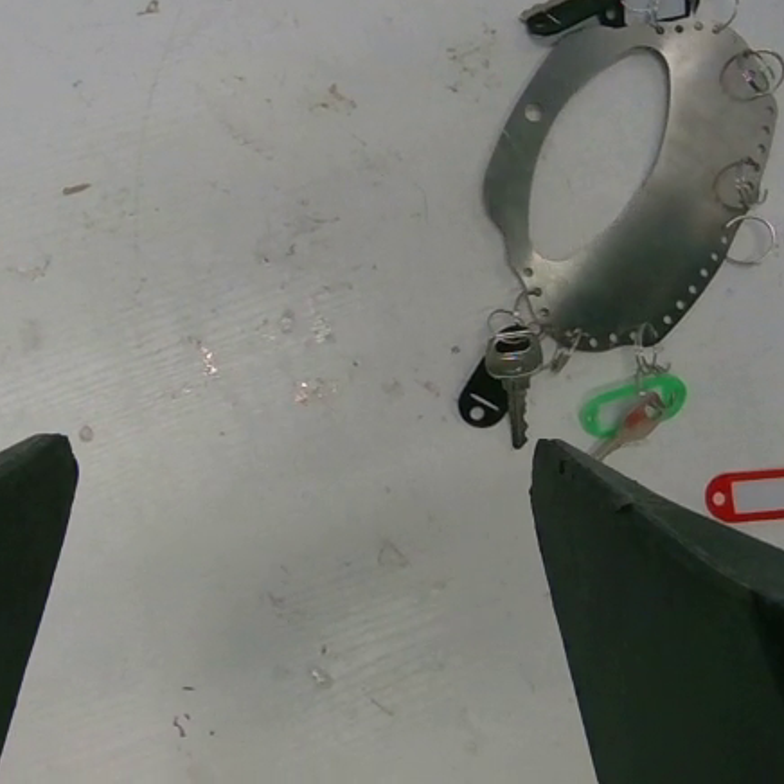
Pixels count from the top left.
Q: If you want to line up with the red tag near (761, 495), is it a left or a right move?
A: Right
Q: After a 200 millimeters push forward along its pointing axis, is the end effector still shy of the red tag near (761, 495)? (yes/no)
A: No
